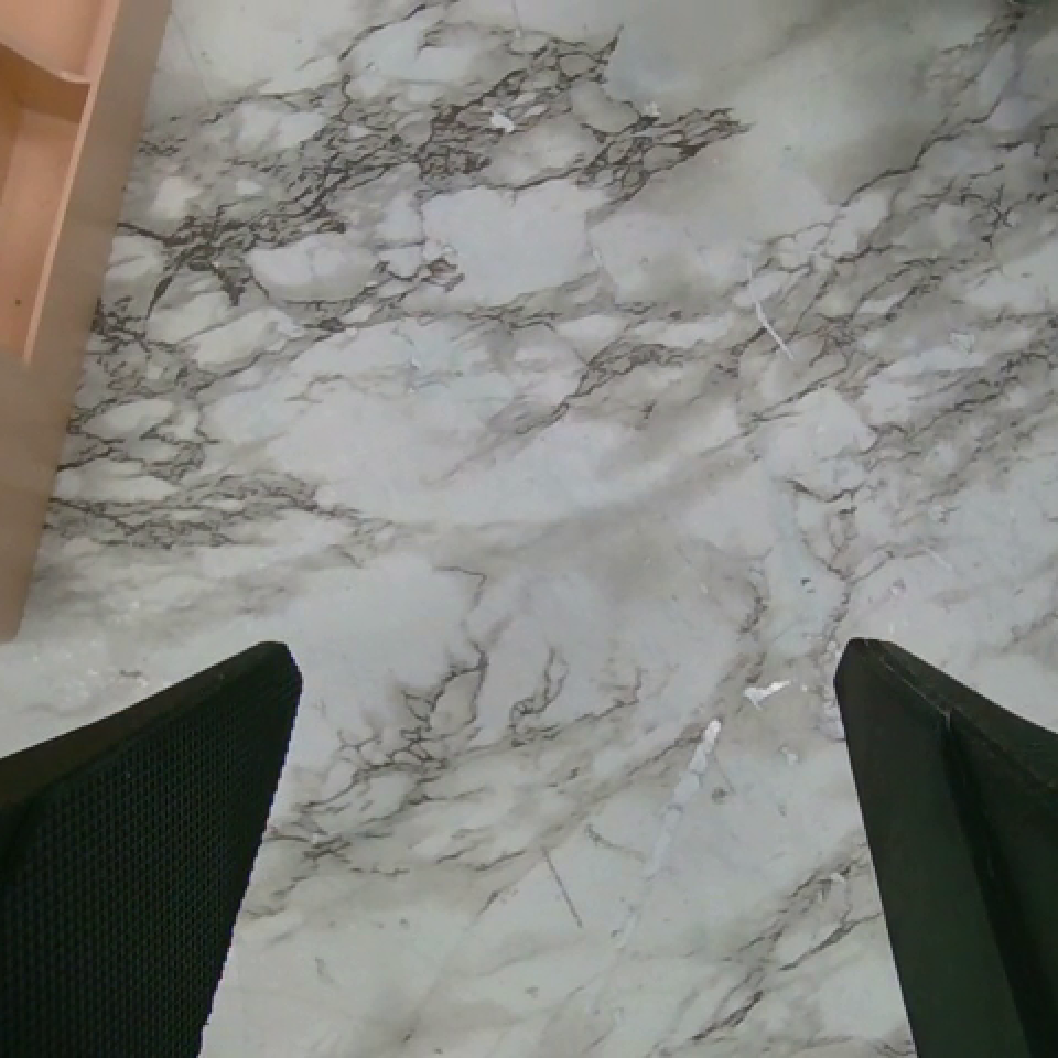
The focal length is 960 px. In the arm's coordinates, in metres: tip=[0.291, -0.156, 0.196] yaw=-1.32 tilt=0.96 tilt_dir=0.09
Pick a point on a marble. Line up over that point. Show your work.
Marble: at (671, 351)
Where the gripper would land: (465, 629)
Offset right in the picture ≈ 0.072 m
Offset up in the picture ≈ 0.099 m
Picture right, in the arm's axes = (cos(yaw), sin(yaw)) = (cos(-1.32), sin(-1.32)) = (0.248, -0.969)
Picture up, in the arm's axes = (-sin(yaw), cos(yaw)) = (0.969, 0.248)
Move = offset right * picture right + offset up * picture up = 0.072 * (0.248, -0.969) + 0.099 * (0.969, 0.248) = (0.114, -0.045) m
New position = tip + move = (0.291, -0.156) + (0.114, -0.045) = (0.405, -0.201) m
Distance to move = sqrt(0.114^2 + (-0.045)^2) = 0.123 m
Already lined up (within 0.02 m)? 0.123 >= 0.02, so no
